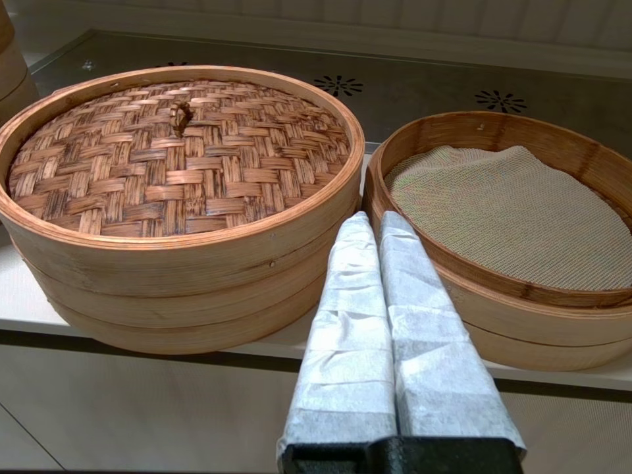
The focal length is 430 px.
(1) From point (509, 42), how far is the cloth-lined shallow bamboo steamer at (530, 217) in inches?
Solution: 22.6 inches.
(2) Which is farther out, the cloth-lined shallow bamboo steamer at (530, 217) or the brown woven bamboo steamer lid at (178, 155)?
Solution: The cloth-lined shallow bamboo steamer.
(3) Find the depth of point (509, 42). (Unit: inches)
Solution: 31.4 inches.
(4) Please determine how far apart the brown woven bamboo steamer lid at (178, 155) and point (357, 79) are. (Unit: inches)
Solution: 18.5 inches.
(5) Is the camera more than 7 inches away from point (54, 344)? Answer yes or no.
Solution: Yes.
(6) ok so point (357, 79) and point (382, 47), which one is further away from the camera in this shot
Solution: Point (382, 47).
